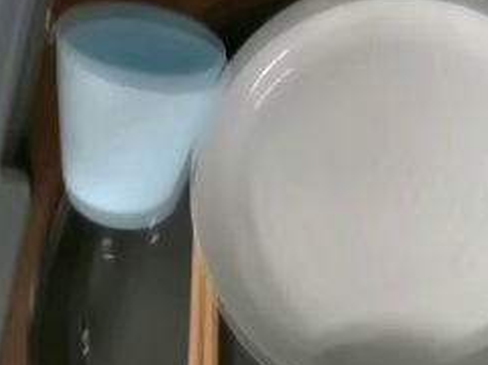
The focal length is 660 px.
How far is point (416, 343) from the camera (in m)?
0.292
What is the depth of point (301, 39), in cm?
31.7
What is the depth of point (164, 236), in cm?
35.5
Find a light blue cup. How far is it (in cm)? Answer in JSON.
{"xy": [142, 57], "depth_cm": 29.1}
